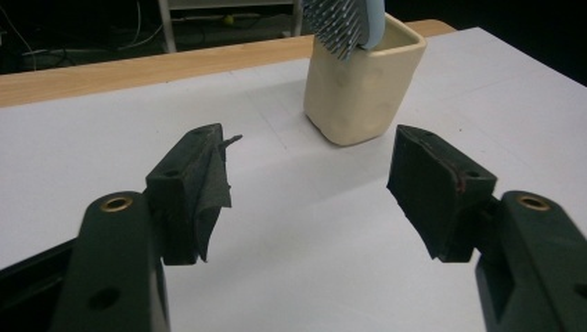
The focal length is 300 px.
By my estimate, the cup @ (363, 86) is 25.6 cm from the camera.
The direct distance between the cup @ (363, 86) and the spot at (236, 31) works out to 195.0 cm.
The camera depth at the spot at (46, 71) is 37.4 cm.
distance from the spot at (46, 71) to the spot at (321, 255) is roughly 40.7 cm
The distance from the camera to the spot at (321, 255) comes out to 23.5 cm.
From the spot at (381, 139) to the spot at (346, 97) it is 9.5 cm.
